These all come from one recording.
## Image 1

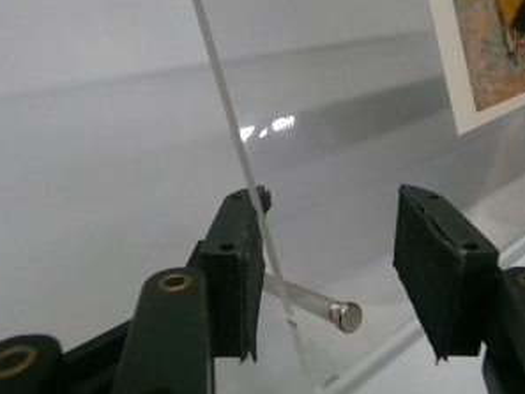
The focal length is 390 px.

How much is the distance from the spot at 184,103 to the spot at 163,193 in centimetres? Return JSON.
{"result_cm": 5.9}
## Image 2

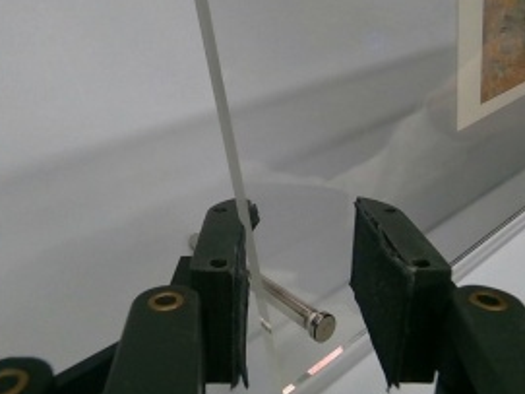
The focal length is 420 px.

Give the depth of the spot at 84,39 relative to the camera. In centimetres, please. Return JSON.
{"result_cm": 20.9}
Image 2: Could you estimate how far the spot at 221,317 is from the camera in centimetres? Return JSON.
{"result_cm": 7.5}
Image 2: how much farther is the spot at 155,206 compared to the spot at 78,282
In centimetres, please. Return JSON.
{"result_cm": 2.5}
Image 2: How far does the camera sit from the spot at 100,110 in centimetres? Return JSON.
{"result_cm": 18.6}
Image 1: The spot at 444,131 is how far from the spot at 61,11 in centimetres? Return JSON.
{"result_cm": 24.4}
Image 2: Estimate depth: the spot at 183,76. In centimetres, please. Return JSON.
{"result_cm": 21.1}
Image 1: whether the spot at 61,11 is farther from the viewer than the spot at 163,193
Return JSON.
{"result": true}
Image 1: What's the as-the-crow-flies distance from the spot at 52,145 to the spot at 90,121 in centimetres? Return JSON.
{"result_cm": 2.1}
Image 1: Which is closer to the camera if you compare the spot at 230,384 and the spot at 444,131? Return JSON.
{"result": "spot at 230,384"}
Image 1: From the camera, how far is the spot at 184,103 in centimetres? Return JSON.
{"result_cm": 20.5}
